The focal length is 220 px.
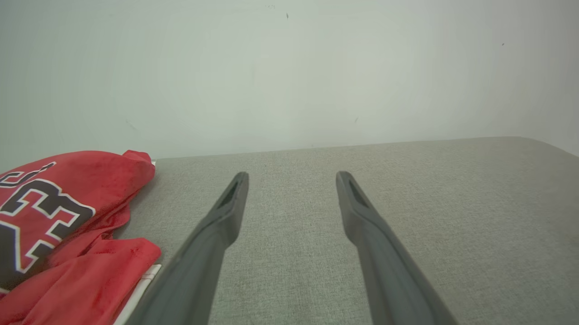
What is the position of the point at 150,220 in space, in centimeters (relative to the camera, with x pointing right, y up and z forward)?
(-17.1, -8.1, 27.3)

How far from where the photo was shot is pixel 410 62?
534 millimetres

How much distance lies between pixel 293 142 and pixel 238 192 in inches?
20.15

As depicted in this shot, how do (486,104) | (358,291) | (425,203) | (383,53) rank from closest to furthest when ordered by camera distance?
1. (358,291)
2. (425,203)
3. (383,53)
4. (486,104)

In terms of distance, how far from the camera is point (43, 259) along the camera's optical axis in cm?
17.7

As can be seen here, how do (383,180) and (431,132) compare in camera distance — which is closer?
(383,180)

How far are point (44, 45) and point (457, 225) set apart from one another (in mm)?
801

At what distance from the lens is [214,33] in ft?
1.524

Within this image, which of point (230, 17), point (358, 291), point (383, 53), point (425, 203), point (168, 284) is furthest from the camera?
point (383, 53)

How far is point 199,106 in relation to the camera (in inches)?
20.86

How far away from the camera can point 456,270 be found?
20.4 cm

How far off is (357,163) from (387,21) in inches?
13.78

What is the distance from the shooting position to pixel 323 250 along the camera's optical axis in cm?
22.6

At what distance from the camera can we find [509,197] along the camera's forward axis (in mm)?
292

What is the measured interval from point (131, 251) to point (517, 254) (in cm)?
38.7

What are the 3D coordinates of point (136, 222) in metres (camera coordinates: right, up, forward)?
(-0.187, -0.083, 0.270)

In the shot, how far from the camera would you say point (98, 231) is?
0.223m

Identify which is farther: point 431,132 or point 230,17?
point 431,132

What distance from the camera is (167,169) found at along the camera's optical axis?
1.267ft

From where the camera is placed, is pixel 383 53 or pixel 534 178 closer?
pixel 534 178

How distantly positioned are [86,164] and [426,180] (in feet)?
1.429

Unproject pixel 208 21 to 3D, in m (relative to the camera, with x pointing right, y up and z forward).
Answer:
(-0.164, 0.279, 0.454)
